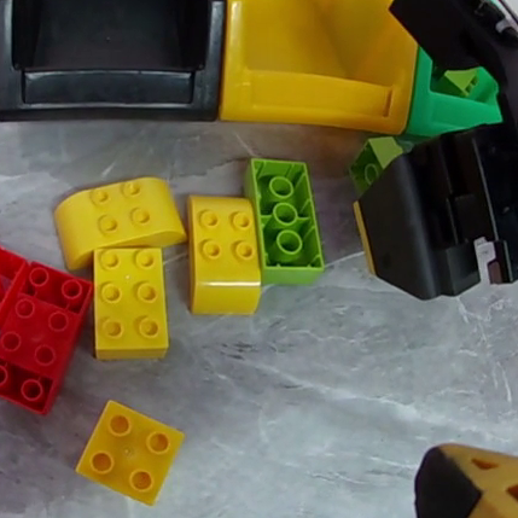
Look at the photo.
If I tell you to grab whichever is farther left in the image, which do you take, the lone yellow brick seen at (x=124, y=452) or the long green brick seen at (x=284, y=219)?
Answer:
The lone yellow brick.
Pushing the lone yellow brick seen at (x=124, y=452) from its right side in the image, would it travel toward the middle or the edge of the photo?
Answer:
The edge.
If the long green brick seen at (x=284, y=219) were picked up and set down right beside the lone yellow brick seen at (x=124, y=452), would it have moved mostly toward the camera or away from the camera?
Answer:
Toward the camera.
